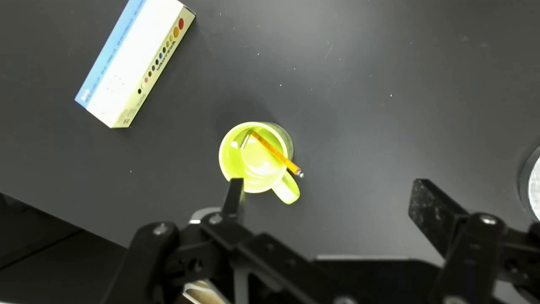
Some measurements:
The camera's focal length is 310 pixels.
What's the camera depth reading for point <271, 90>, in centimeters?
Around 45.9 cm.
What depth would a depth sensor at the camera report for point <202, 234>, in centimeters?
Around 11.2 cm.
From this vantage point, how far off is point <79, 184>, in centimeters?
Around 52.6 cm.
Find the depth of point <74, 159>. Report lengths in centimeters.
Around 52.2 cm.
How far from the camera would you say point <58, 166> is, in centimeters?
Around 52.7 cm.
